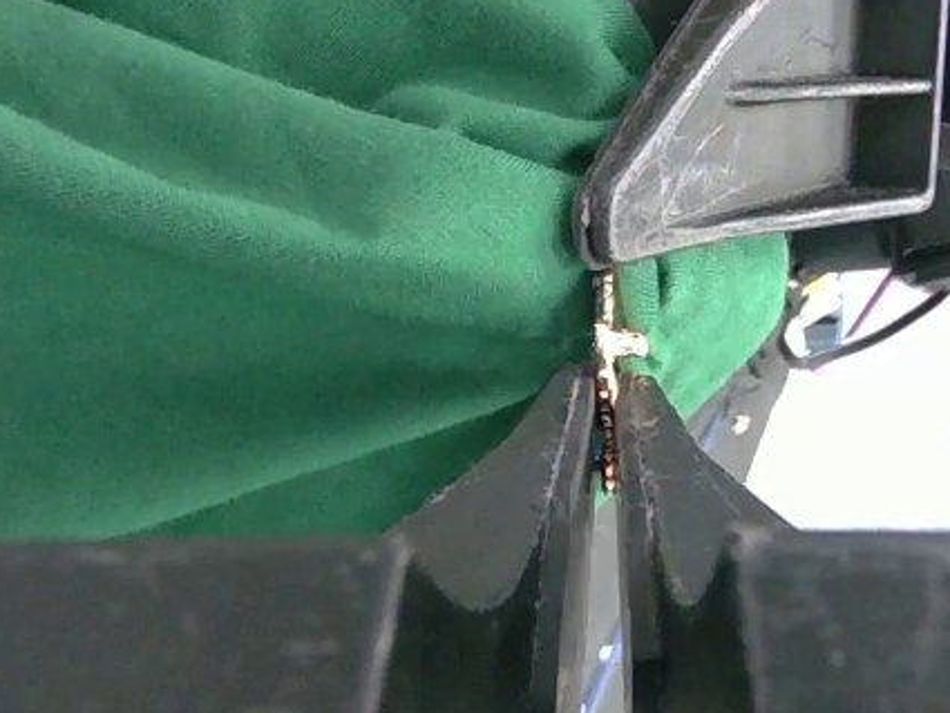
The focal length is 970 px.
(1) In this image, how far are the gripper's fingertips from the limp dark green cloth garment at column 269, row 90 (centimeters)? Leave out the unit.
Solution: 6.4
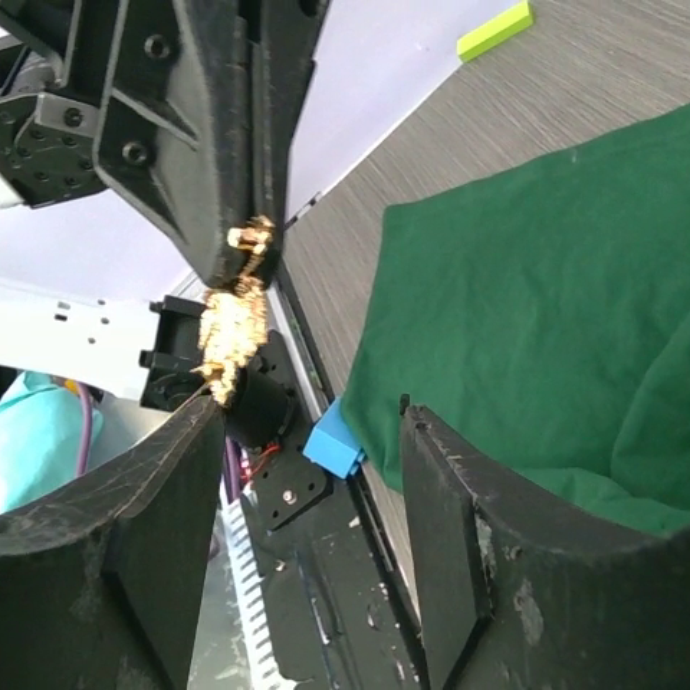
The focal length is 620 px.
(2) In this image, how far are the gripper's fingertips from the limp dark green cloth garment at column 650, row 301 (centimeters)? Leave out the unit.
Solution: 31.3
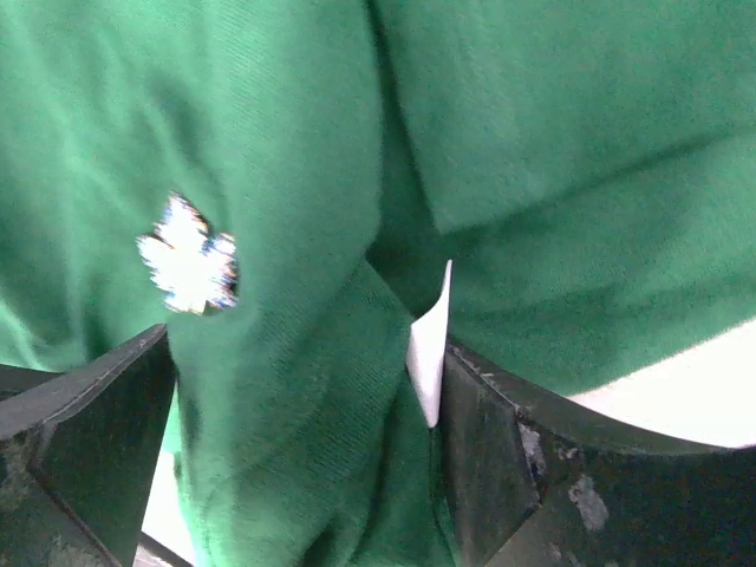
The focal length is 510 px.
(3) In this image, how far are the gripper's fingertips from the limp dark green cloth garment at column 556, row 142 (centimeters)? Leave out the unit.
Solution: 8.4
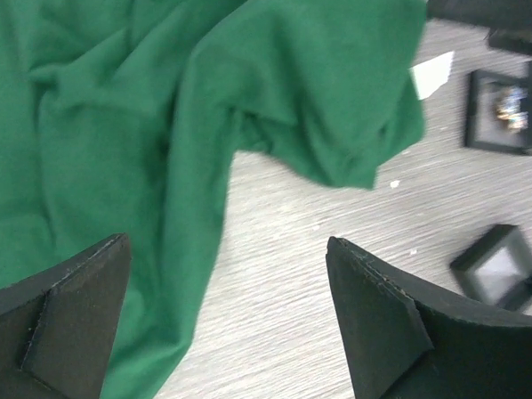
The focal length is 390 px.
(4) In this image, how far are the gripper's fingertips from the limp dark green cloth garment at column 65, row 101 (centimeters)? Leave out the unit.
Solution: 17.3
